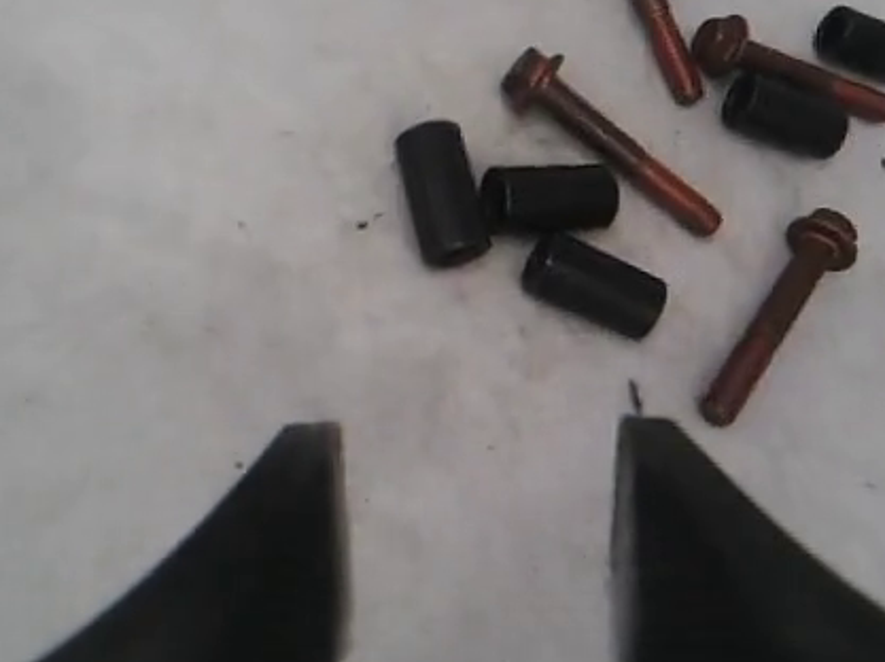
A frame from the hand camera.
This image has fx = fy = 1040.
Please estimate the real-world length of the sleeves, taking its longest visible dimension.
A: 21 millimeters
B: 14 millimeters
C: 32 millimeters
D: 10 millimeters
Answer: C
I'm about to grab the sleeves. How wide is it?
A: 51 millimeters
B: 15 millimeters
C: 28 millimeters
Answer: B
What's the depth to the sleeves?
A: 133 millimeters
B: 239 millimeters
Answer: B
